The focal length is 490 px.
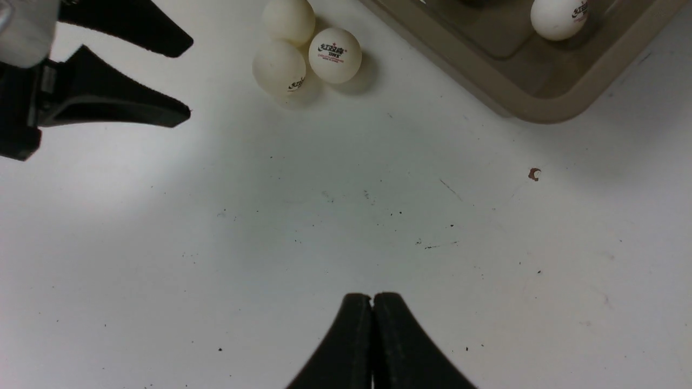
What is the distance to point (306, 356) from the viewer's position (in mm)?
353

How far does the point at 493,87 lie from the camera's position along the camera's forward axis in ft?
0.952

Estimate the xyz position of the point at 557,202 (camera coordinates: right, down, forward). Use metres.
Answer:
(0.149, 0.000, 0.366)

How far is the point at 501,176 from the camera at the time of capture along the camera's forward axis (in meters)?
0.372

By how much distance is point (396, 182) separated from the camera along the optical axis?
37.4 centimetres

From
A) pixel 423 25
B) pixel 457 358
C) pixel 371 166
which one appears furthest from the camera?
pixel 371 166

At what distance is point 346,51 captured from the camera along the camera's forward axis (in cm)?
35.6

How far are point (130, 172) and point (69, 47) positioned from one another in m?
0.122

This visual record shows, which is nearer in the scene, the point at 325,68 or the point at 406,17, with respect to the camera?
the point at 406,17

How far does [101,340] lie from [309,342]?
153mm

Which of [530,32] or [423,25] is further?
[530,32]

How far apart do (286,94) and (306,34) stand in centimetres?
4.9

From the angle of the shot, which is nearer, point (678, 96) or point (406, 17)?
point (406, 17)

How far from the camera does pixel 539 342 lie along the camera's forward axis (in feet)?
1.140

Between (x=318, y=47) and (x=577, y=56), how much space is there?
7.90 inches

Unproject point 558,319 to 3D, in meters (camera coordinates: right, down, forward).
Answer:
(0.143, 0.082, 0.350)

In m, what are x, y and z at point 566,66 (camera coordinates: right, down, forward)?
(0.163, -0.107, 0.382)

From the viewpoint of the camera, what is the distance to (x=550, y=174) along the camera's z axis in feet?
1.215

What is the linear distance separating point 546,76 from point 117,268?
35.9 centimetres

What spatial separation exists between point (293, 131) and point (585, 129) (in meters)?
0.224

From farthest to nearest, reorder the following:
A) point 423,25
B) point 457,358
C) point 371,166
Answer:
point 371,166 → point 457,358 → point 423,25

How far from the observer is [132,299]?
366 millimetres

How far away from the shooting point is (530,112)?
0.286 metres
